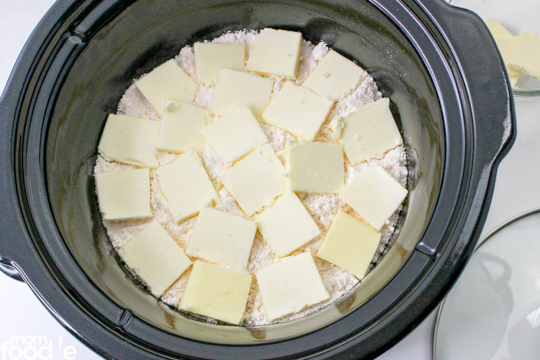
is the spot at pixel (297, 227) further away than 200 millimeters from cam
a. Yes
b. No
a
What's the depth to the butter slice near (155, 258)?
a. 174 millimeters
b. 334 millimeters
b
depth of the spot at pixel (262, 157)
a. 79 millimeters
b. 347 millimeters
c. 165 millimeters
b
